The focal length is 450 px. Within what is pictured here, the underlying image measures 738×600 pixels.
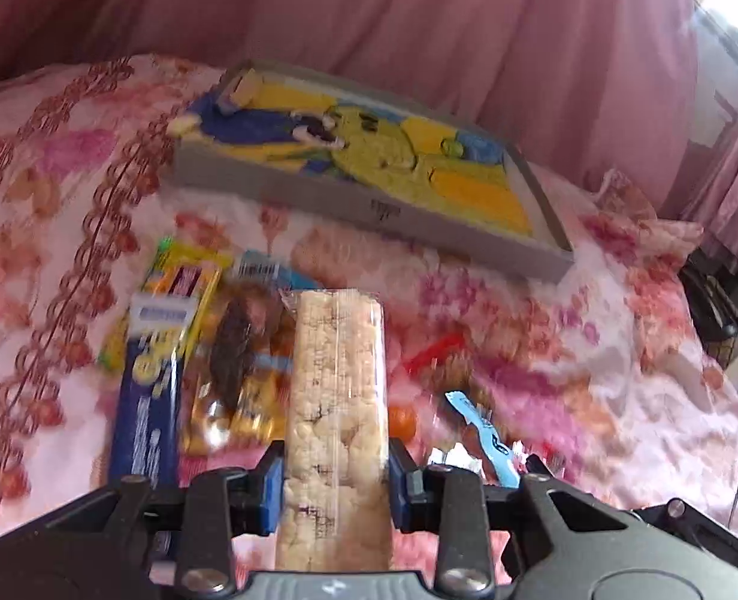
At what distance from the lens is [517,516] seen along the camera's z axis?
85 millimetres

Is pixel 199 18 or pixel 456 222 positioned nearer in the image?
pixel 456 222

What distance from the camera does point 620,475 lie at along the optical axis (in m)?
0.335

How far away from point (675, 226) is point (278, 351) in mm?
607

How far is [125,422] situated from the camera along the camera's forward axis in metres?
0.206

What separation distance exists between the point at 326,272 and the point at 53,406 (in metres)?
0.214

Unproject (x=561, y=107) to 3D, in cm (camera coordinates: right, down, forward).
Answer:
(32.4, -32.6, 64.4)

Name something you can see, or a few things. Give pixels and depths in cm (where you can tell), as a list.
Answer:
- clear-wrapped puffed rice bar (336, 383)
- cartoon tray (374, 168): 43.0 cm

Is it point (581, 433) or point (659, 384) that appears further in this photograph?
point (659, 384)

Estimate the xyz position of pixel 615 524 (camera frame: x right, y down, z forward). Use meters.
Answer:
(0.049, 0.042, 0.069)

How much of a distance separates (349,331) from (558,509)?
0.096 m

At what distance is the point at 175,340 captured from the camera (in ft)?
0.810

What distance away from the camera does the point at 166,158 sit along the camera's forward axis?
0.324m

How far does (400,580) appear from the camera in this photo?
0.192 ft

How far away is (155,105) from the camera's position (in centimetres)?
37.1

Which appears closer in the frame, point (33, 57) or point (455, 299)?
point (455, 299)

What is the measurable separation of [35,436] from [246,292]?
17.1 cm

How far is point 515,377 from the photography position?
1.238ft
